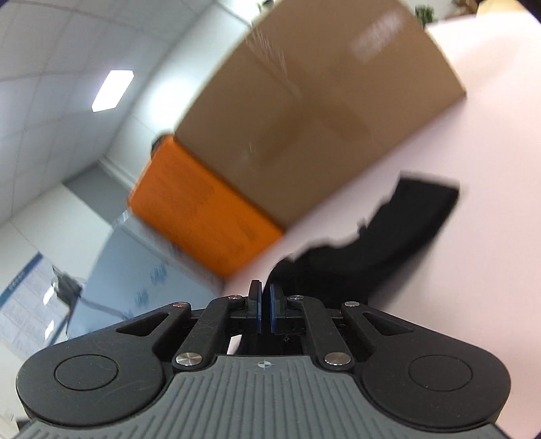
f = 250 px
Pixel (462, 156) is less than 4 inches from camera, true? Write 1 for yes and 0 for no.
0
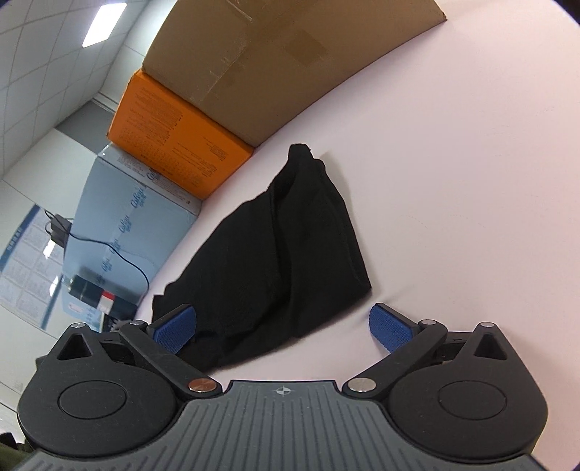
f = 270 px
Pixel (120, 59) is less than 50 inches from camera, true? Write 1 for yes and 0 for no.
0
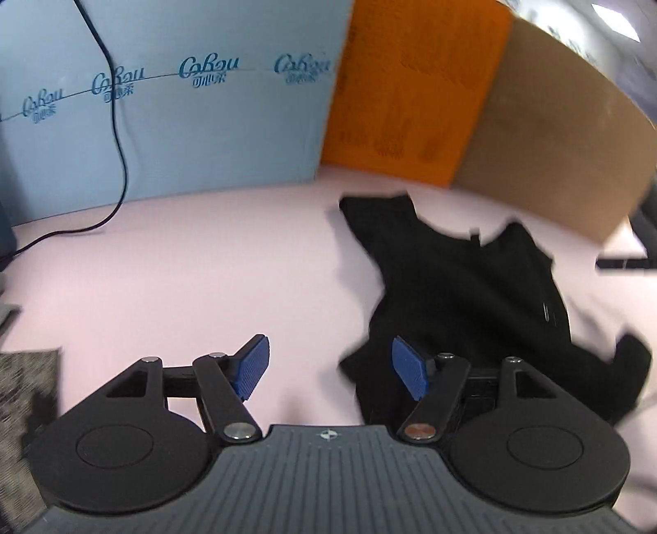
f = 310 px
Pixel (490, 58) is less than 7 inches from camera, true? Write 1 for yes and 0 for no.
0
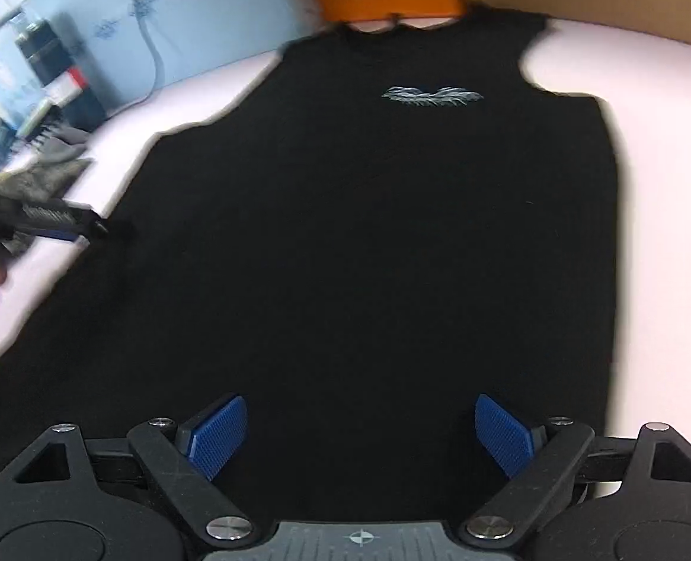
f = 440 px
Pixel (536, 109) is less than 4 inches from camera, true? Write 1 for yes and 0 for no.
0
